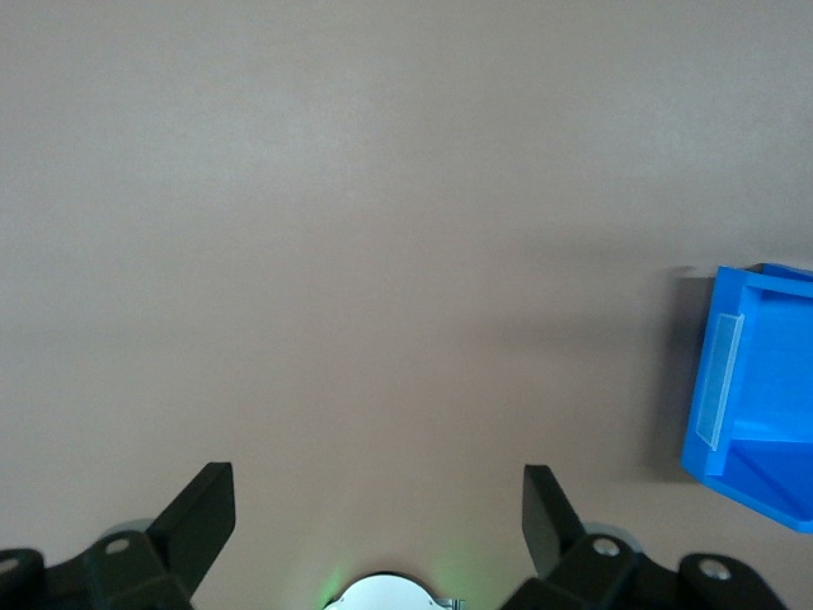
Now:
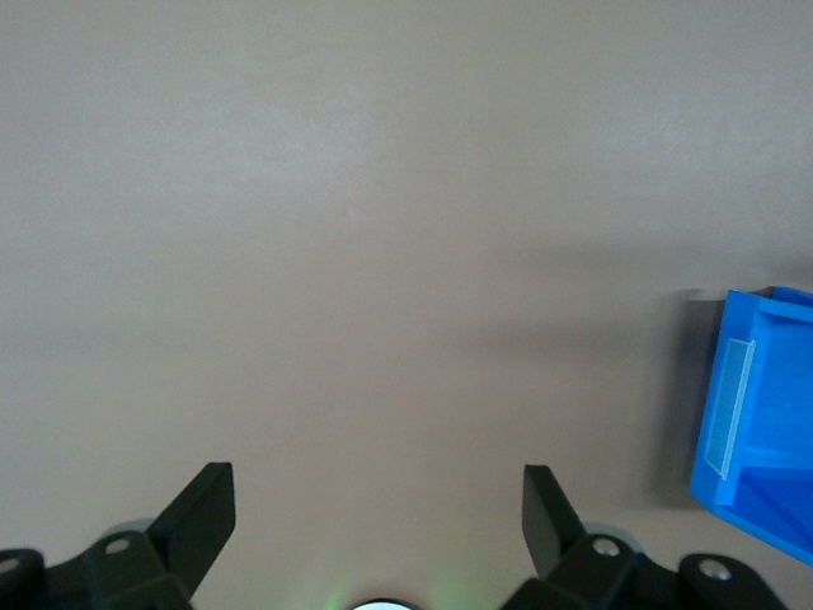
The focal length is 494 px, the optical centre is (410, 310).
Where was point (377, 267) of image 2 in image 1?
[376, 248]
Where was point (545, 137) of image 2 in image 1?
[539, 118]
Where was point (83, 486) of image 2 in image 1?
[92, 465]
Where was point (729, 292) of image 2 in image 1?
[719, 269]
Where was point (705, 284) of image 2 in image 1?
[697, 261]
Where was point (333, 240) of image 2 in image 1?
[333, 222]
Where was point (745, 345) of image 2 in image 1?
[733, 319]
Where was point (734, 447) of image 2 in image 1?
[724, 419]
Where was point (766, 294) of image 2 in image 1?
[756, 270]
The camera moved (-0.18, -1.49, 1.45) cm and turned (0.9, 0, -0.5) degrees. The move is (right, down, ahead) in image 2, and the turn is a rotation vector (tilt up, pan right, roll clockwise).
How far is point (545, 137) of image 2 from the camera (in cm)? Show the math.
Match in image 1: (539, 118)
Lens distortion: small
With the camera's turn undone = (539, 118) rotated by (-0.9, 0, 0.5) degrees = (540, 128)
Shift in y = 128 - 137 = -9 px, too small to triangulate
Depth ≈ 52.4 cm
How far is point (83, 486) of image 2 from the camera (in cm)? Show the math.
Match in image 1: (92, 465)
Lens distortion: small
With the camera's turn undone = (92, 465) rotated by (-0.9, 0, 0.5) degrees = (89, 471)
Shift in y = 471 - 486 = -15 px
Pixels from centre = 471 - 310 = 161 px
Depth = (focal length · move down - pixels from centre · move ahead) / shift = (494 · (-1.49) - 161 · 1.45) / (-15) = (-736.06 - 233.45) / (-15) = -969.51 / (-15) = 64.6 cm
